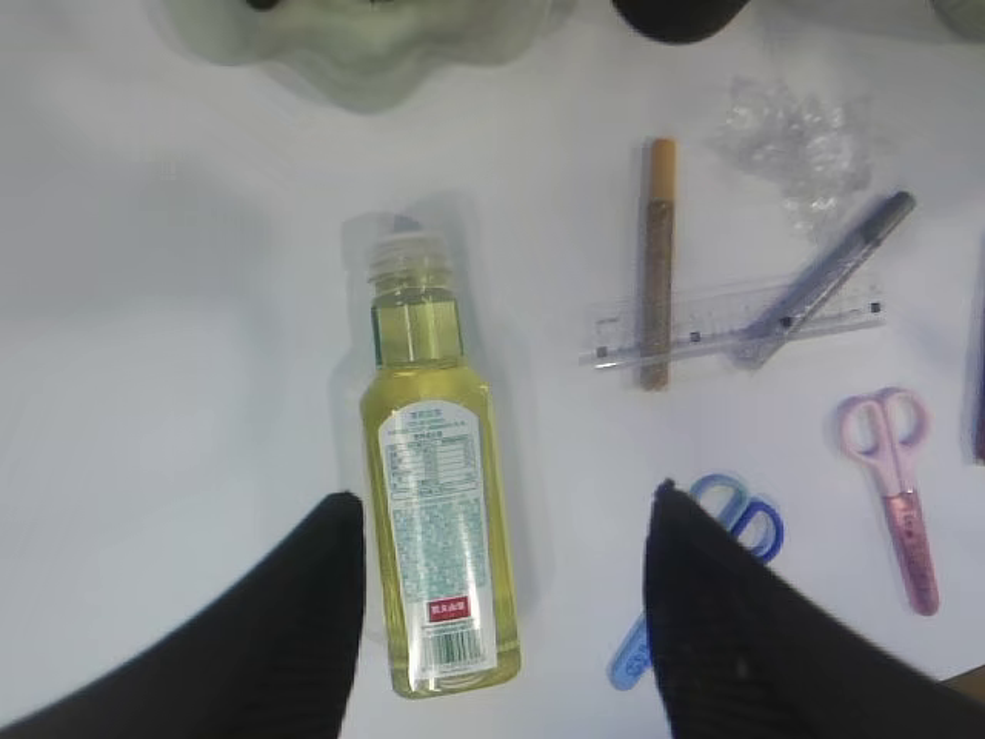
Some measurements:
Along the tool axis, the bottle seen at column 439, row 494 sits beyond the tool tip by 17.8 cm.
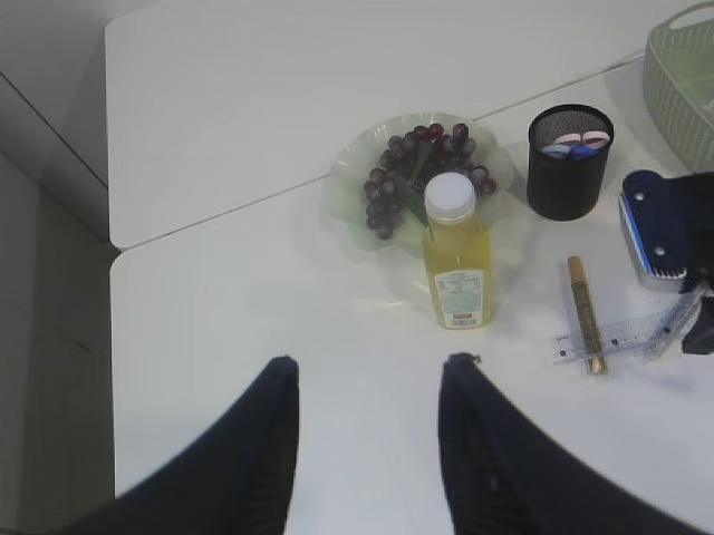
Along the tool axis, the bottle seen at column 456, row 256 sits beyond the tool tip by 33.9 cm.
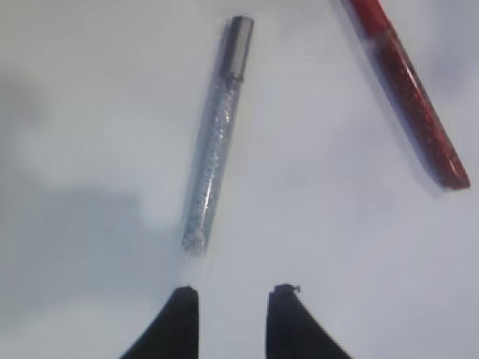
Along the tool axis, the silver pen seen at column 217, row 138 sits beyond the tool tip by 14.4 cm.
